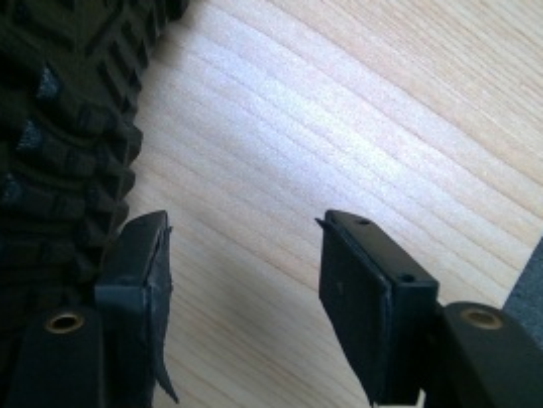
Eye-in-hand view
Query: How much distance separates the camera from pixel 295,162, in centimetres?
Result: Approx. 14.6 centimetres.
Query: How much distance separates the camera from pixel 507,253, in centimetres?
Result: Approx. 15.8 centimetres.
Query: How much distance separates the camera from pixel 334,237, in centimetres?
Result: Approx. 9.3 centimetres.
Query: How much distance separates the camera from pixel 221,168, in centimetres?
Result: Approx. 14.0 centimetres.
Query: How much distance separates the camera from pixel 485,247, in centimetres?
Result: Approx. 15.6 centimetres.
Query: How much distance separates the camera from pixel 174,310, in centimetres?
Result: Approx. 13.2 centimetres.
